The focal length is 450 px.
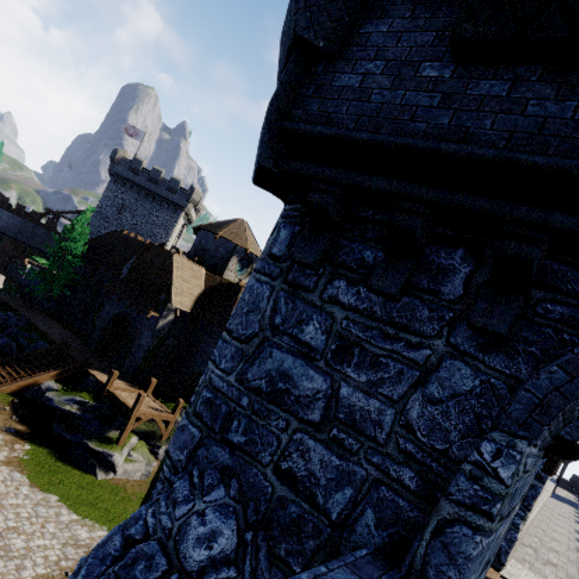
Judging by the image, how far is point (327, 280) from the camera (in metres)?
4.82

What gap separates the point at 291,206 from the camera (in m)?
5.47

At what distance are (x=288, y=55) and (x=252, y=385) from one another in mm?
3800

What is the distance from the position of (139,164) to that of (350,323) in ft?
191

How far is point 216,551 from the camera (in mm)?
4105

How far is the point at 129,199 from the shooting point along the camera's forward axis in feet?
190

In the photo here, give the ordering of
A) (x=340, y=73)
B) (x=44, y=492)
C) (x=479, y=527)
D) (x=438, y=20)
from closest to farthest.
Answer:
(x=479, y=527) < (x=438, y=20) < (x=340, y=73) < (x=44, y=492)

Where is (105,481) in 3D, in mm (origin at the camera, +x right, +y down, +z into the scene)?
(-9832, 10318, 23008)

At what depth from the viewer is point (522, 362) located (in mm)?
3597

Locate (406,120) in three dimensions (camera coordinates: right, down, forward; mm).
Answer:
(1091, -1555, 4352)

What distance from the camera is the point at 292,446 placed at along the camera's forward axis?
173 inches

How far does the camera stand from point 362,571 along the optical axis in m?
3.18

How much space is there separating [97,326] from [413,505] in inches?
1291

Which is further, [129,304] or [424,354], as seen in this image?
[129,304]

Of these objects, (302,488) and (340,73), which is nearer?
(302,488)

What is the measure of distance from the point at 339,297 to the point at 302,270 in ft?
1.92

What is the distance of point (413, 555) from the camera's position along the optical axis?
11.0 feet

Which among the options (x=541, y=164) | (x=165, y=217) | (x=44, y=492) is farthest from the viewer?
(x=165, y=217)

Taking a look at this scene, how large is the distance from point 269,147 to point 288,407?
9.43ft

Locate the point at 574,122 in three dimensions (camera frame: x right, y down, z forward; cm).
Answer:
(216, -125, 354)

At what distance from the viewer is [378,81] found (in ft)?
15.4

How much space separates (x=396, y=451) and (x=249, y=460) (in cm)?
160

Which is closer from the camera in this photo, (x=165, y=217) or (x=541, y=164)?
(x=541, y=164)
